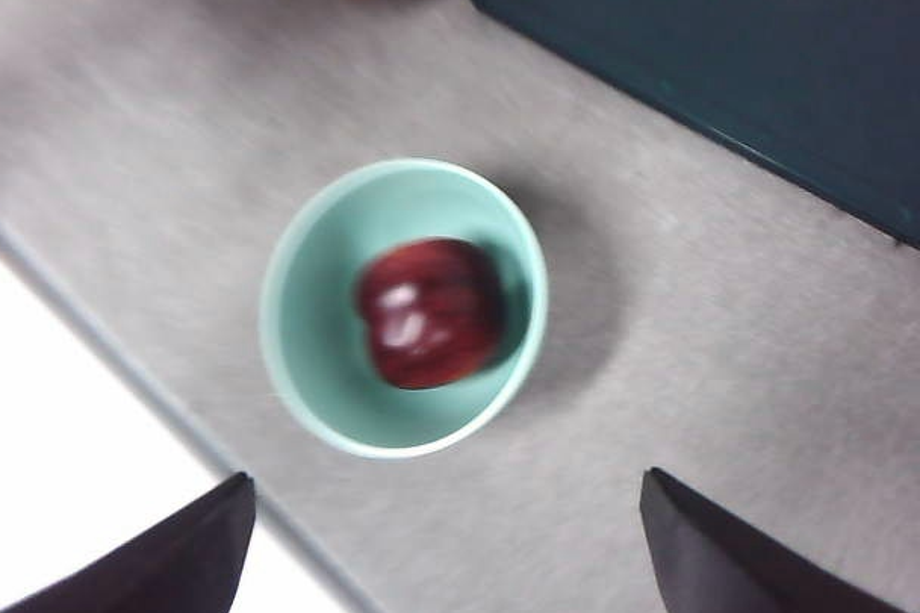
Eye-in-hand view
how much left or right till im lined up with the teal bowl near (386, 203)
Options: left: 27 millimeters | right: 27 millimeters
left: 27 millimeters
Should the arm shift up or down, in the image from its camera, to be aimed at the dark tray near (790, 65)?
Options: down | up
up
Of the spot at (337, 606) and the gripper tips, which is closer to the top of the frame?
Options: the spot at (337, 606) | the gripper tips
the gripper tips
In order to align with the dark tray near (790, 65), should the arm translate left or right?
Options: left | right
right
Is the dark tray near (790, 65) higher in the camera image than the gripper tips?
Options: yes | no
yes
